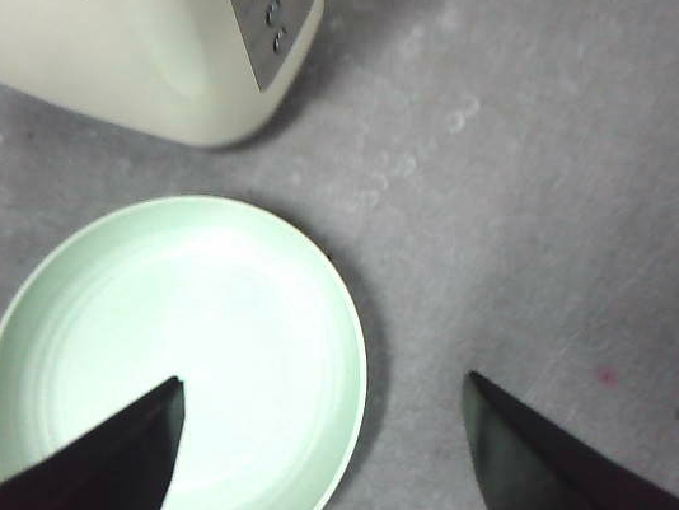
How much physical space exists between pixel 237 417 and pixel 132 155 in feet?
0.592

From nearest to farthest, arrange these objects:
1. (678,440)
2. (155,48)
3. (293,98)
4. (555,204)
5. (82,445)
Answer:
(82,445), (155,48), (678,440), (555,204), (293,98)

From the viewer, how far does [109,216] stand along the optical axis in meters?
0.322

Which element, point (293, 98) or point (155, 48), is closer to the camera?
point (155, 48)

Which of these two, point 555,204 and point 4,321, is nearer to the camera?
point 4,321

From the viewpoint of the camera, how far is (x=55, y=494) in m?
0.076

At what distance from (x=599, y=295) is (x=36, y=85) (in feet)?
1.147

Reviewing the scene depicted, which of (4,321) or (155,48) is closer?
(155,48)

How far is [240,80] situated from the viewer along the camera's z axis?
11.85 inches

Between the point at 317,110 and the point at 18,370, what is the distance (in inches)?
9.13

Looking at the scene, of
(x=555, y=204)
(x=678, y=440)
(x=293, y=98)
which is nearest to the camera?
(x=678, y=440)

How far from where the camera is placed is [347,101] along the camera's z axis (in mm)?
371

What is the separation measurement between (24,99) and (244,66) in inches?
7.37

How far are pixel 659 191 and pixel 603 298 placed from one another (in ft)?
0.244

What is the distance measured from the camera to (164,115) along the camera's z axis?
1.035 feet

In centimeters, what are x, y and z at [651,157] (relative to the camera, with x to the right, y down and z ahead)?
(18.3, -5.8, 34.4)

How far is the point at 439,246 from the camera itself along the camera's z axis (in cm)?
33.4

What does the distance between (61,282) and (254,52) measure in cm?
16.6

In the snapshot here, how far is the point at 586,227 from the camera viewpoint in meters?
0.332

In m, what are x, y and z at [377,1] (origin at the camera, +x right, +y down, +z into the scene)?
(0.026, -0.174, 0.396)

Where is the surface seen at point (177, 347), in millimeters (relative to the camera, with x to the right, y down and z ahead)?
(-91, 52, 321)

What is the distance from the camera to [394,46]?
383 mm

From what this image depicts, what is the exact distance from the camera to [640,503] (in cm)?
7.5
